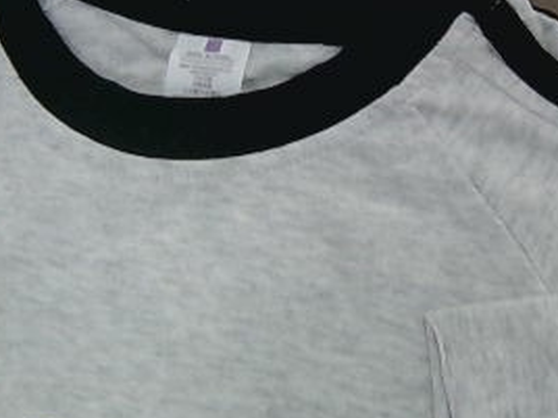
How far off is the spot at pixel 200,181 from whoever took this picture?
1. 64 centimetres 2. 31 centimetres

2

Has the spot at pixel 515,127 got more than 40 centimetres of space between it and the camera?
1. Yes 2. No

2

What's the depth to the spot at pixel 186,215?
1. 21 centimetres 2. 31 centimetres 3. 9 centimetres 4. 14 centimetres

2

